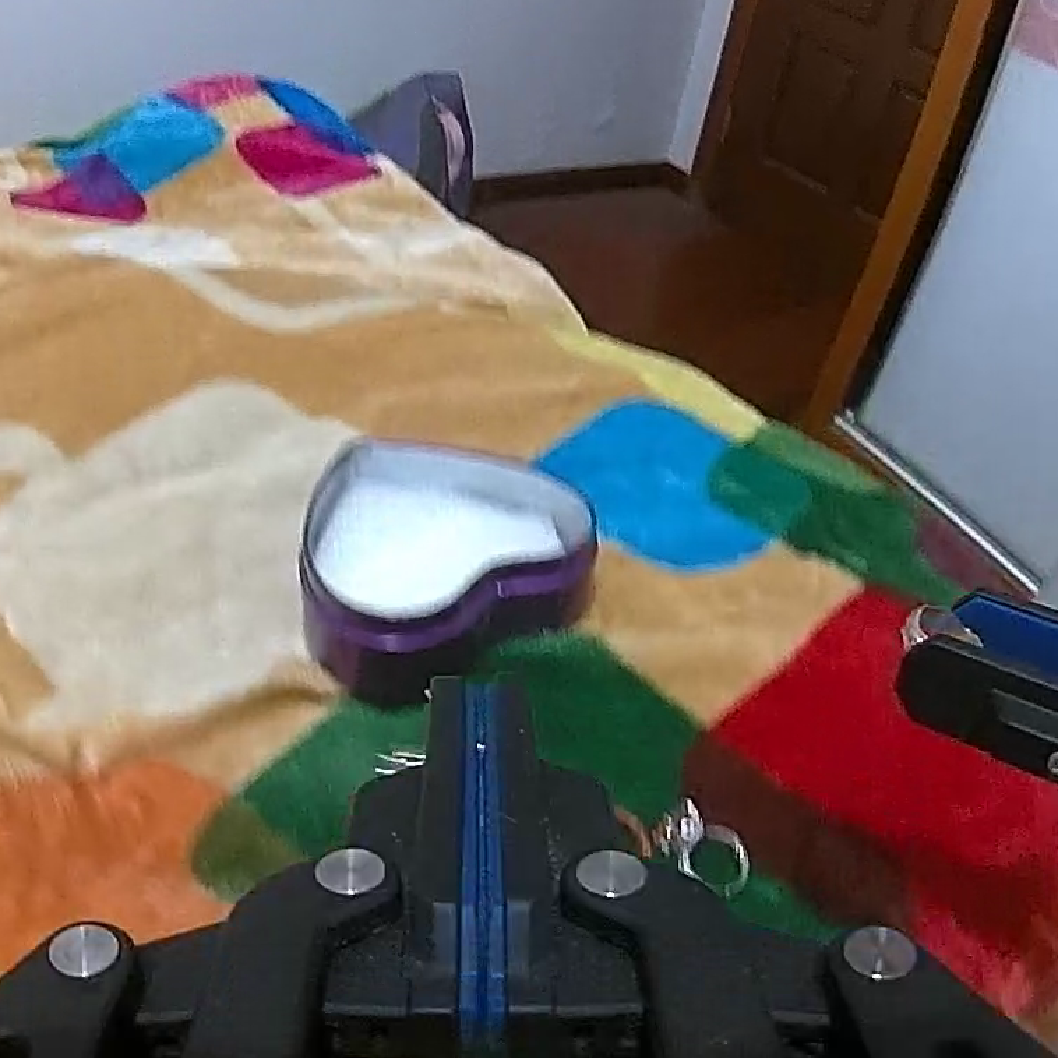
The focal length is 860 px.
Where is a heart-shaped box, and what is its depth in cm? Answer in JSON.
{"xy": [448, 552], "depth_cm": 28.5}
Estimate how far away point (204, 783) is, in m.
0.233
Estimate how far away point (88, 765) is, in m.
0.233
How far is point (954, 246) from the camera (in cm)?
108.4
